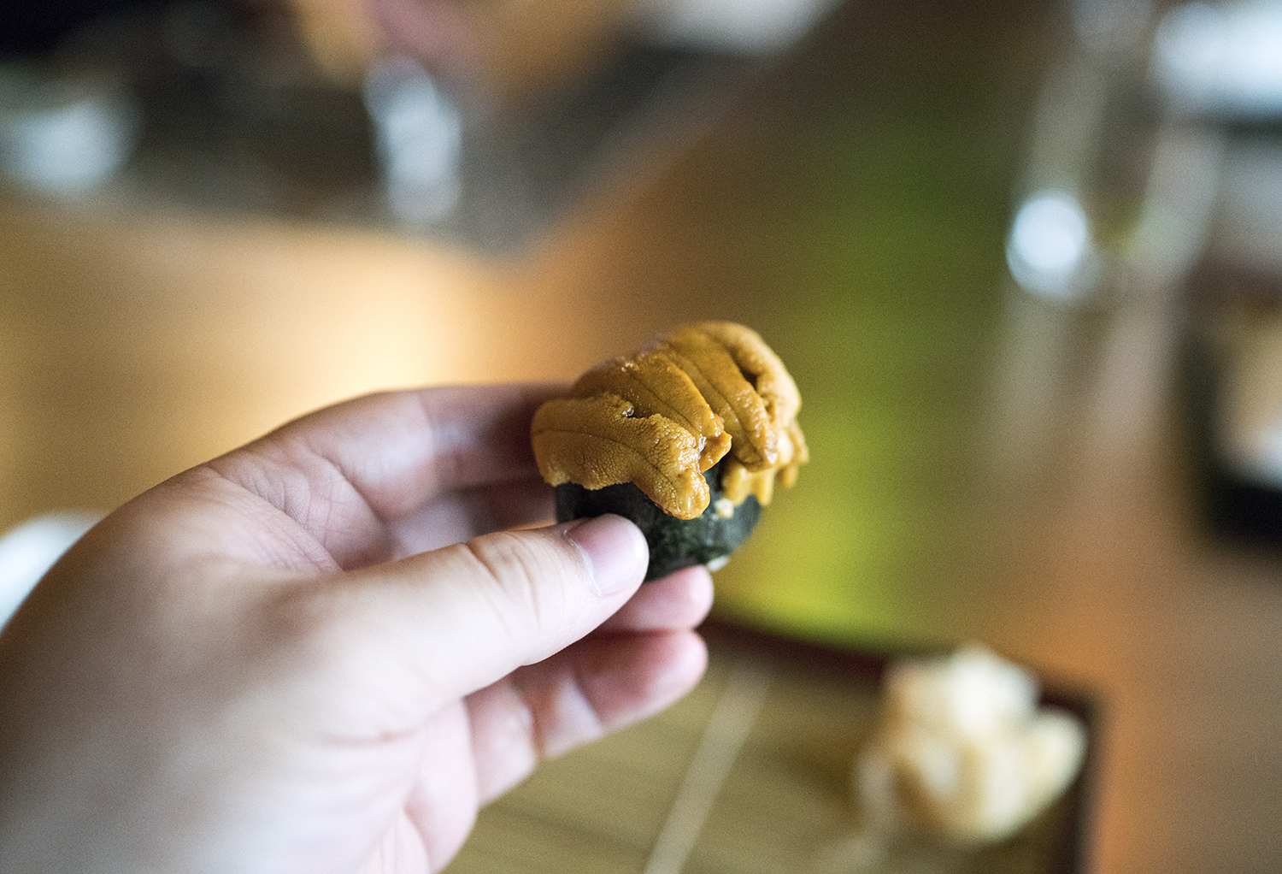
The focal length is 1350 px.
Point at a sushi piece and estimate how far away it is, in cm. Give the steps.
Position in the image: (677, 440)
Edge pixels: (549, 481), (800, 402)
Apparent span = √((800 − 549)² + (481 − 402)²) = 263 px
Physical span ≈ 4.7 cm
Distance = focal length × physical span ÷ apparent span = 1350 × 4.7 ÷ 263 = 24.1 cm
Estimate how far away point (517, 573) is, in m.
0.226
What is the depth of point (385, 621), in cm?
21.4
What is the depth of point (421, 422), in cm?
29.1
